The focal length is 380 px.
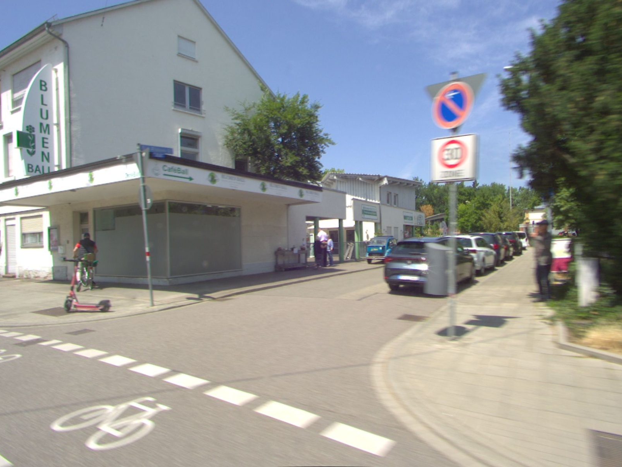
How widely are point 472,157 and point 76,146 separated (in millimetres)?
16639

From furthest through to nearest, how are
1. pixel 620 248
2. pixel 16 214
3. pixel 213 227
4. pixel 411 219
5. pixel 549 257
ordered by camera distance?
pixel 411 219, pixel 16 214, pixel 213 227, pixel 549 257, pixel 620 248

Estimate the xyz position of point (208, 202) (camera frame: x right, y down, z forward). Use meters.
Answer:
(-3.77, -1.07, 14.17)

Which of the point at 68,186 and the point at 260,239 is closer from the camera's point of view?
the point at 68,186

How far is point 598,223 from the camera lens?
18.5 ft

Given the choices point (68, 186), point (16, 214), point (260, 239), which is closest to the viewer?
point (68, 186)

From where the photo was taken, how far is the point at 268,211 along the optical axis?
670 inches

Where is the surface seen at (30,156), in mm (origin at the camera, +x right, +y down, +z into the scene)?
(-10995, -2904, 15397)

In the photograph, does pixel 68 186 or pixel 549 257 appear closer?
pixel 549 257

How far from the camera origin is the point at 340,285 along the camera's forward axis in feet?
40.3

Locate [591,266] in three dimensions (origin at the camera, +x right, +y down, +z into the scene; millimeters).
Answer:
(4242, 480, 5627)

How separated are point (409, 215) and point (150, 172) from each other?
105 ft

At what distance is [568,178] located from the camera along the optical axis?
7395 millimetres

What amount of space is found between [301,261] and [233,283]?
21.2ft

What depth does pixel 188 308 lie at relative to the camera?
911 cm

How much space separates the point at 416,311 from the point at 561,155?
3.76 m

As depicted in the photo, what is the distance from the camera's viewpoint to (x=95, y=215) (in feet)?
49.2

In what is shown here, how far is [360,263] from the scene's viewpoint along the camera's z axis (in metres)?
22.8

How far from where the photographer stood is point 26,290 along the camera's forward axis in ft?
43.6

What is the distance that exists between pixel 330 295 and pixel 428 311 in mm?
3018

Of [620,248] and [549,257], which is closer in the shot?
[620,248]

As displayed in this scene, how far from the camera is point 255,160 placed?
67.2 ft

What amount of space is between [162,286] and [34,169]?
25.8 ft
